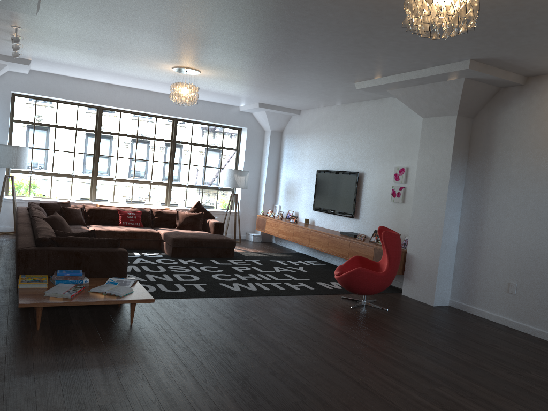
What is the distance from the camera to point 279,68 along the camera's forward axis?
653 cm

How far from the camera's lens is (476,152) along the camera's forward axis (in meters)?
6.25

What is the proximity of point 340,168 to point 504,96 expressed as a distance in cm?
340

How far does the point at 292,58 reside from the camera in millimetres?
5933

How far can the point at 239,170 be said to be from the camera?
33.1ft

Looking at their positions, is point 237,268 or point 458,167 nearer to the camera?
point 458,167

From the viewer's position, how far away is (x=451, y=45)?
478 cm

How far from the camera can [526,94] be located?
568cm

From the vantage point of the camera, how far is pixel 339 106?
8.99m

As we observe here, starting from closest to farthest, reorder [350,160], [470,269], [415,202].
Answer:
1. [470,269]
2. [415,202]
3. [350,160]

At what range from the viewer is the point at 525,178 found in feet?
18.5

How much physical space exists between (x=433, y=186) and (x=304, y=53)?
8.27 feet

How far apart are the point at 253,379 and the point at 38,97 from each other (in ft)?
25.5

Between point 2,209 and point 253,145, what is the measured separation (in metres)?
5.22

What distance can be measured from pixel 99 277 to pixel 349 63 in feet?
12.6

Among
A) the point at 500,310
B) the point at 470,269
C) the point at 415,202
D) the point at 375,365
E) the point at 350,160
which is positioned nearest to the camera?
the point at 375,365

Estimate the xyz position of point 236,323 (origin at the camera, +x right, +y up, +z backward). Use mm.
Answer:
(-372, -1180, -4747)

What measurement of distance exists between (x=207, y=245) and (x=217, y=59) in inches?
124

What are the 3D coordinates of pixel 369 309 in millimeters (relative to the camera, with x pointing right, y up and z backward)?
(1177, -1276, -5850)

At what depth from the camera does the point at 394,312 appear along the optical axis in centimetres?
582

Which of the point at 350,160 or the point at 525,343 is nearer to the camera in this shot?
the point at 525,343

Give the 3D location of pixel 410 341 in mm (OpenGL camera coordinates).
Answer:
(1365, -1359, -4736)

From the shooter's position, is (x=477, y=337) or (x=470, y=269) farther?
(x=470, y=269)
